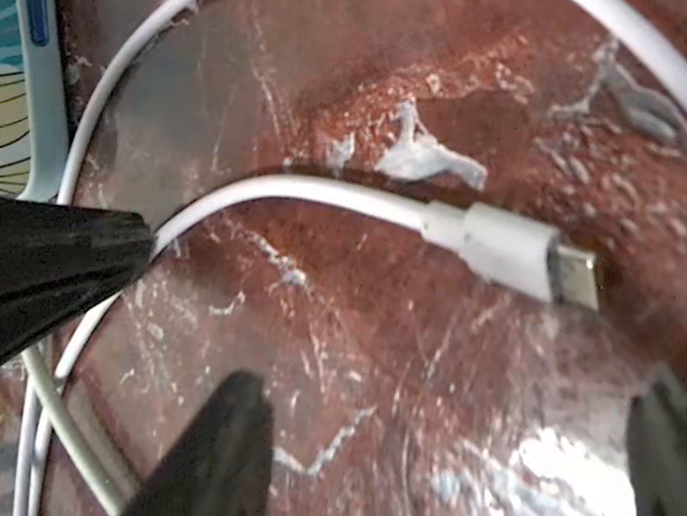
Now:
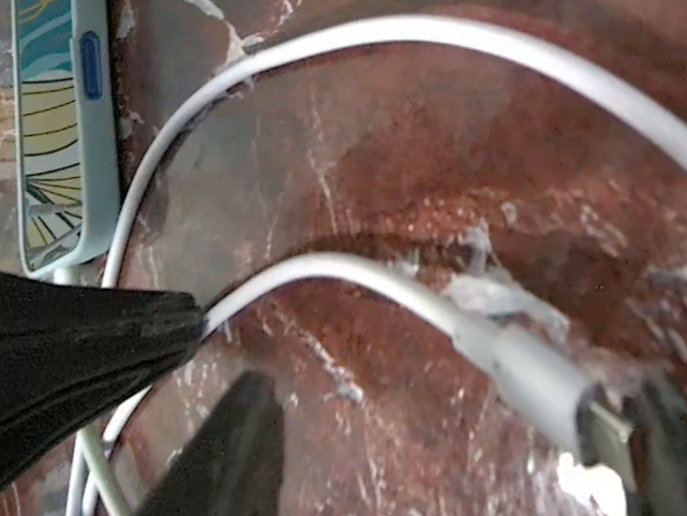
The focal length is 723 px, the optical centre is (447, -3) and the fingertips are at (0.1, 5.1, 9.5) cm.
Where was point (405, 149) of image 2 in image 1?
[340, 44]
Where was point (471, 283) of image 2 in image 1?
[400, 153]
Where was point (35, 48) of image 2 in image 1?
out of view
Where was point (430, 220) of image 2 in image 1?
[364, 104]
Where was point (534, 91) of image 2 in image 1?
out of view
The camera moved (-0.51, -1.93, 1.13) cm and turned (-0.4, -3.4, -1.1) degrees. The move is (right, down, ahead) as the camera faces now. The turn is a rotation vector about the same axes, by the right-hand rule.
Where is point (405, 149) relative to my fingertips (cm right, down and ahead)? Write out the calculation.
In image 1: (340, 44)
Lens distortion: small
Without the rotation = (340, 44) rotated by (0.4, 3.4, 1.1) degrees = (383, 37)
Disparity in y = 37 − 149 = -112 px
Pixels from centre = 37 − (-3) = 40 px
Depth = (focal length × move down − pixels from centre × move ahead) / disparity = (723 × (-1.93) − 40 × 1.13) / (-112) = (-1395.39 − 45.2) / (-112) = -1440.59 / (-112) = 12.9 cm
Right of the camera ≈ -0.8 cm
Down from the camera ≈ 2.5 cm
Offset = (right, down, depth) − fingertips = (-0.8, 2.5, 12.9) − (0.1, 5.1, 9.5) = (-0.9, -2.6, 3.4) cm
If I closed now, would that point be between the fingertips? no
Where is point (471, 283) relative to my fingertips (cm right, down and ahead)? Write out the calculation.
In image 1: (400, 153)
Lens distortion: small
Without the rotation = (400, 153) rotated by (0.4, 3.4, 1.1) degrees = (440, 147)
Disparity in y = 147 − 283 = -136 px
Pixels from centre = 147 − (-3) = 150 px
Depth = (focal length × move down − pixels from centre × move ahead) / disparity = (723 × (-1.93) − 150 × 1.13) / (-136) = (-1395.39 − 169.5) / (-136) = -1564.89 / (-136) = 11.5 cm
Right of the camera ≈ 0.4 cm
Down from the camera ≈ 4.2 cm
Offset = (right, down, depth) − fingertips = (0.4, 4.2, 11.5) − (0.1, 5.1, 9.5) = (0.3, -0.9, 2.0) cm
If I closed now, would that point be between the fingertips? no
